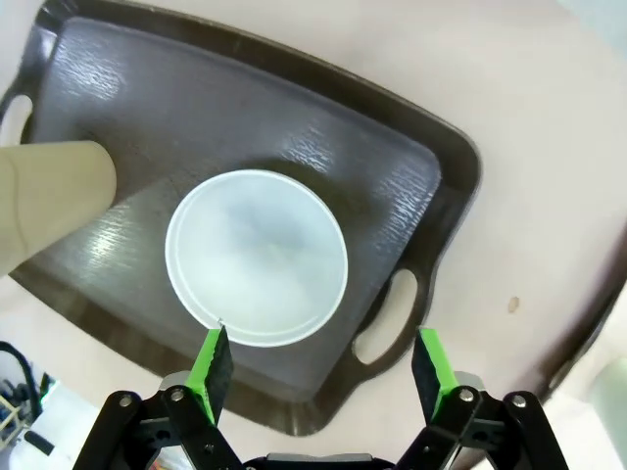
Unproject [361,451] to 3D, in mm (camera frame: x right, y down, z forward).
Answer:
(46, 223, 333)

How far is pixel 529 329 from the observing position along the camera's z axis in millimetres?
271

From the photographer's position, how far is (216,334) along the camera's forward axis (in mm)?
129

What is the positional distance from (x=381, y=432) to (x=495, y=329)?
154mm

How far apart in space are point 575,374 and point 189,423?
0.35 m

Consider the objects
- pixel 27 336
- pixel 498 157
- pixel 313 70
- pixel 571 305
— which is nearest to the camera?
pixel 313 70

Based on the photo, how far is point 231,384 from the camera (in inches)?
12.06

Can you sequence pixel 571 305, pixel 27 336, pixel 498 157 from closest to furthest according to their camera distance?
pixel 498 157 < pixel 571 305 < pixel 27 336

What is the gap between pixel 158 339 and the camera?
0.997ft

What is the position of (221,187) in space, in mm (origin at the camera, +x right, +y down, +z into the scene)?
(-59, -34, 210)

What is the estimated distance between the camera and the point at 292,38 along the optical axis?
21.9 cm

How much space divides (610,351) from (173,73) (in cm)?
46.8

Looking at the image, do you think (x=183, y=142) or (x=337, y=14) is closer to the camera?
(x=337, y=14)

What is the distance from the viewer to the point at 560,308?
263mm

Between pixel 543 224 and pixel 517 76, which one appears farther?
pixel 543 224

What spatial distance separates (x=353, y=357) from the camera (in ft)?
0.92

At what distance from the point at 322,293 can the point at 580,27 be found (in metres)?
0.29

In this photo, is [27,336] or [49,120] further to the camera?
[27,336]

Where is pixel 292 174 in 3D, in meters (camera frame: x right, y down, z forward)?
(-0.018, -0.048, 0.246)

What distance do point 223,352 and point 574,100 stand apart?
0.29 m

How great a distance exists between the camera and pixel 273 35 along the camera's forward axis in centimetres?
21.9

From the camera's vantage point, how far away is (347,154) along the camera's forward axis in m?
0.24

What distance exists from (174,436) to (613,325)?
14.04 inches
